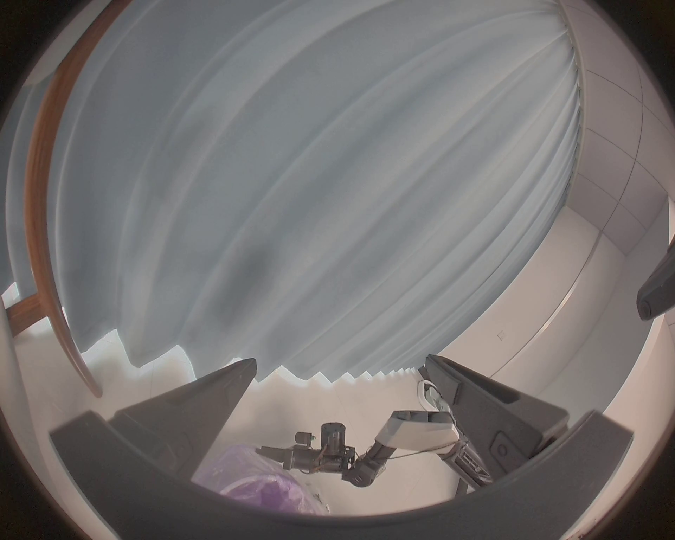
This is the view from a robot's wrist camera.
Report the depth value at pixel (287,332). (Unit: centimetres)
Close to 50.0 cm.
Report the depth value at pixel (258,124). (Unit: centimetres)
Close to 16.4 cm.
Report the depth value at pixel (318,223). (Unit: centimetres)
Close to 27.0 cm.
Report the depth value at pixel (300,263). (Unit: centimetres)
Close to 29.2 cm.
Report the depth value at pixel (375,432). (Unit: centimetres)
Close to 74.7 cm.
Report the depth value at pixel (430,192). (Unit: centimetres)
Close to 37.7 cm.
